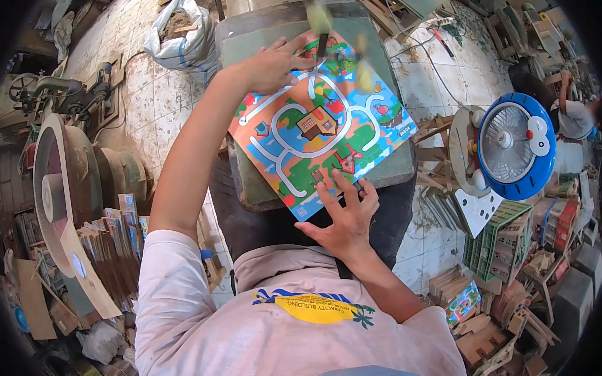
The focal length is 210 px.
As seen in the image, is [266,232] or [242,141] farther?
[266,232]

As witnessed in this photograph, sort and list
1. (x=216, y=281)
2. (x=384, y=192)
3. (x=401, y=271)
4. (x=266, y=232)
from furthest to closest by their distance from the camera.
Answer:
(x=401, y=271)
(x=216, y=281)
(x=266, y=232)
(x=384, y=192)

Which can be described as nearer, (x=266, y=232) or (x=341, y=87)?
(x=341, y=87)

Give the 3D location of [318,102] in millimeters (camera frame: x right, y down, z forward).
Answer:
(33, -158, 356)

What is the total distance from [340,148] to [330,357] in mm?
328

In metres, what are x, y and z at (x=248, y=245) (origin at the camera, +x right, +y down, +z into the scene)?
(-0.130, 0.141, 0.485)

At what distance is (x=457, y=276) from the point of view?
0.994 meters

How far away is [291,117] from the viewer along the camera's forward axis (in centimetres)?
36.1

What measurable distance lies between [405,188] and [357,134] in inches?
7.38

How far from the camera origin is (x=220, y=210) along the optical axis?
532mm

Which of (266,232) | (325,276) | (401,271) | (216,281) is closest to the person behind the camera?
(325,276)

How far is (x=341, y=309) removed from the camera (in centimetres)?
26.8

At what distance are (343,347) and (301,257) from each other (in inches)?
9.47

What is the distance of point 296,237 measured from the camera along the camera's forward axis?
18.61 inches

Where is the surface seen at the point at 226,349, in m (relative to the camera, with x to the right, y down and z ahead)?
(-0.081, 0.177, 0.164)

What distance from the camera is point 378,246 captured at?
43.6 cm

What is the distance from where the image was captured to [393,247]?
1.476 ft

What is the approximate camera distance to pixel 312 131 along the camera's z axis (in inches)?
14.26

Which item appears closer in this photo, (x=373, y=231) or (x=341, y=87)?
(x=341, y=87)

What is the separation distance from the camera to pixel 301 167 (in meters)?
0.370

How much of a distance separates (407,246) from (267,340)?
1.129 meters

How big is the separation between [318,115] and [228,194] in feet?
1.025

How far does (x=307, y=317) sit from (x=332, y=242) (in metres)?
0.141
